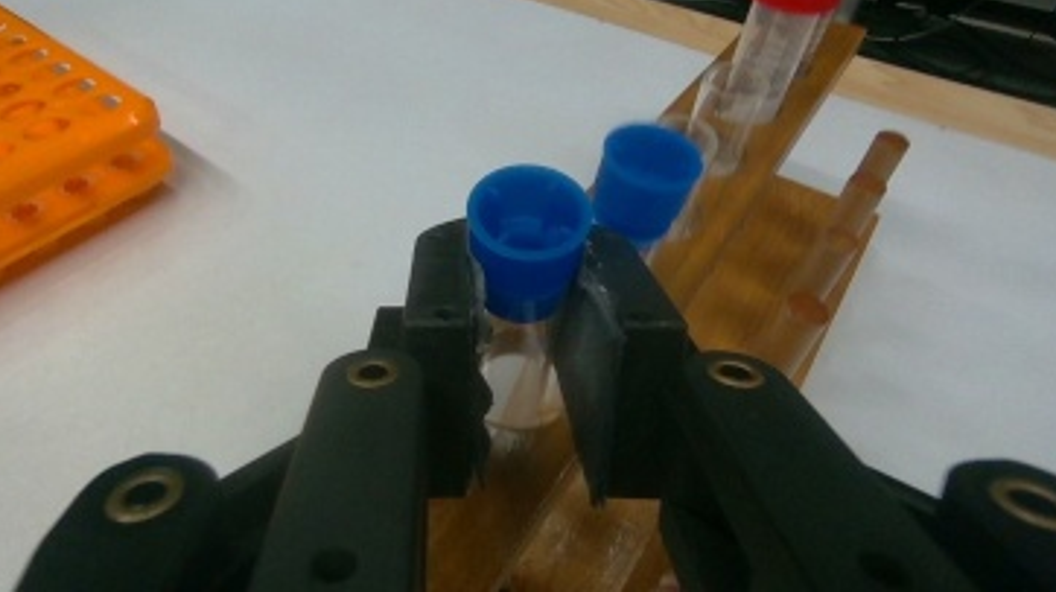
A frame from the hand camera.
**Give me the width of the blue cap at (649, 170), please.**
~12 millimetres

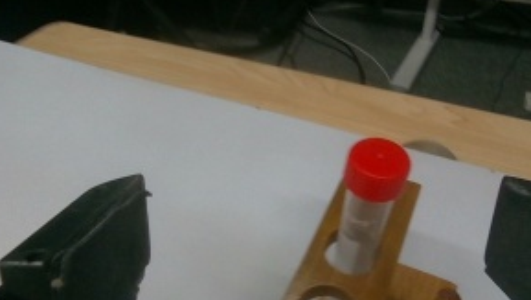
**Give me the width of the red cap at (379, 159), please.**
~18 millimetres

